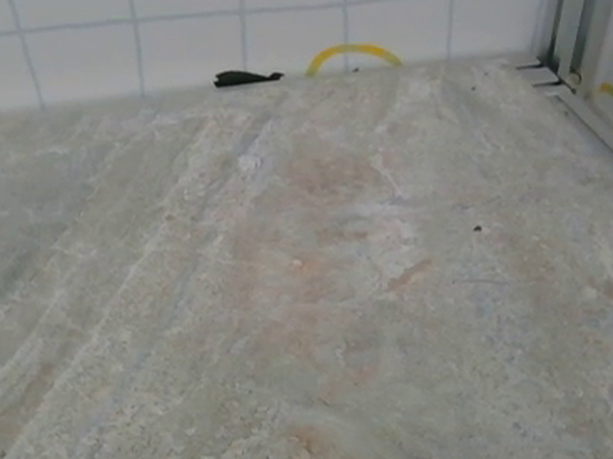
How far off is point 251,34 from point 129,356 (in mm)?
285

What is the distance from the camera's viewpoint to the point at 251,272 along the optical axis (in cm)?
29.5

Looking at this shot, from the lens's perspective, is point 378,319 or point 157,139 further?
point 157,139

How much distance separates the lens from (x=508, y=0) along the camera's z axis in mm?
488

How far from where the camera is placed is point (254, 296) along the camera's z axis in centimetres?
28.3

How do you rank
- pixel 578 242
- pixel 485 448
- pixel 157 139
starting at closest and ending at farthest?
pixel 485 448 → pixel 578 242 → pixel 157 139

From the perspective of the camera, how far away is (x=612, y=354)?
24.8 centimetres

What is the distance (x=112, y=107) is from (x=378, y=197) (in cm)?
19.5

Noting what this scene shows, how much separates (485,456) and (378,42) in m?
0.349

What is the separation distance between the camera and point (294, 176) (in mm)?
357

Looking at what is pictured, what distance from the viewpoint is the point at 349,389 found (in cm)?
24.1

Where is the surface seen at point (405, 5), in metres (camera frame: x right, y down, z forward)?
(0.071, -0.160, 0.478)

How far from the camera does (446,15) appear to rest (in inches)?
19.16

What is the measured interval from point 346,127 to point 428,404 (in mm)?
205

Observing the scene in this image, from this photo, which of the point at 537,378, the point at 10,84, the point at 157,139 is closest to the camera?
the point at 537,378

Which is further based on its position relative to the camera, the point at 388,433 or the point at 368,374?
the point at 368,374

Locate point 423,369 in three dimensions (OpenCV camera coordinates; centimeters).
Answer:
(4.5, 5.4, 24.7)

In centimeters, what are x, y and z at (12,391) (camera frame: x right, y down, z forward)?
(-11.2, 6.2, 24.8)

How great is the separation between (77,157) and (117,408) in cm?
18.9

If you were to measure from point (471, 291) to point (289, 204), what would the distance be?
10.5 cm

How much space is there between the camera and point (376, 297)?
0.913 ft

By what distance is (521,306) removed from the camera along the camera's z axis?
27.1 centimetres
